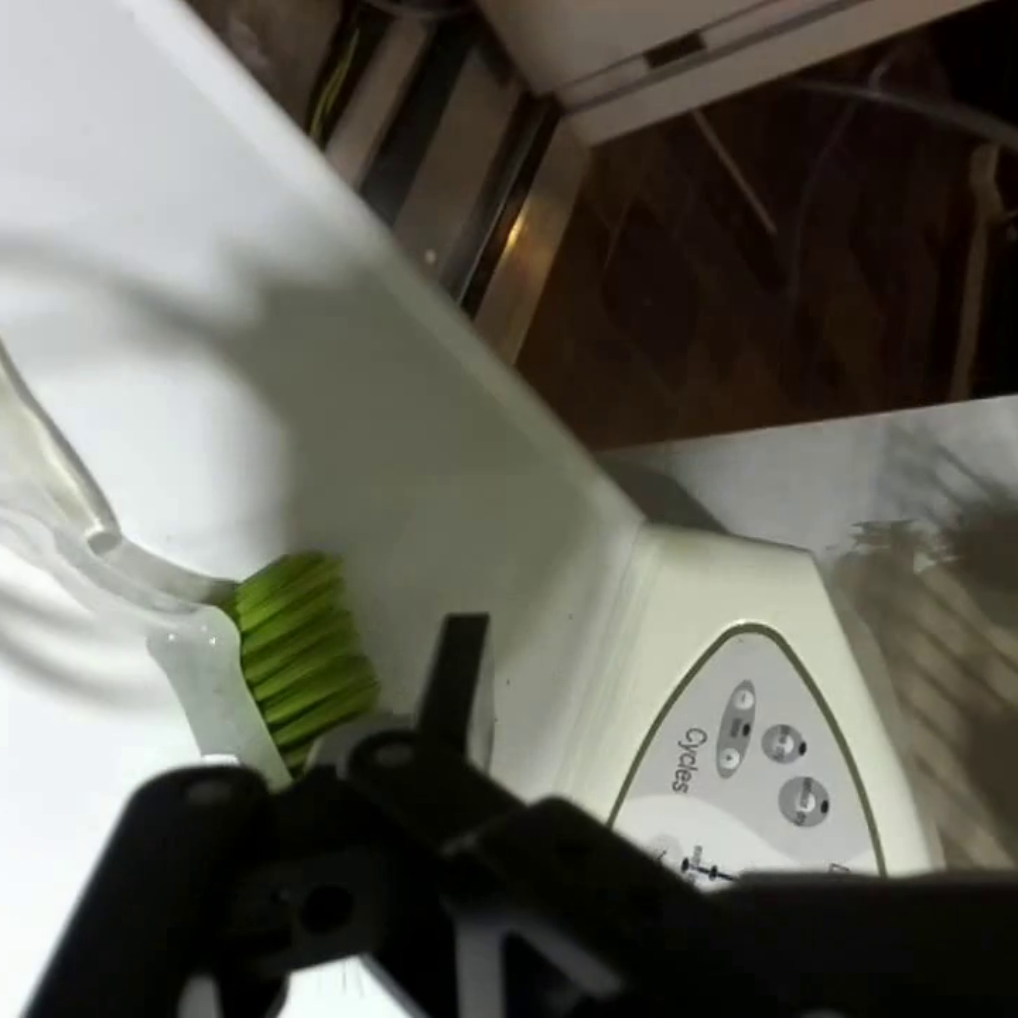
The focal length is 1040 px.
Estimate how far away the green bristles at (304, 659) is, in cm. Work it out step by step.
Physical size: about 4.6 cm
Endpoints: (244, 678), (360, 642)
Size in pixels = sqrt((360 - 244)^2 + (678 - 642)^2) = 121 px
Distance from the camera = focal length * physical size / size in pixels = 1040 * 4.6 / 121 = 39.5 cm
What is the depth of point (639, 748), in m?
0.479
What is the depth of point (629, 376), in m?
2.084
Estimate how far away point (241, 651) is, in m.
0.360
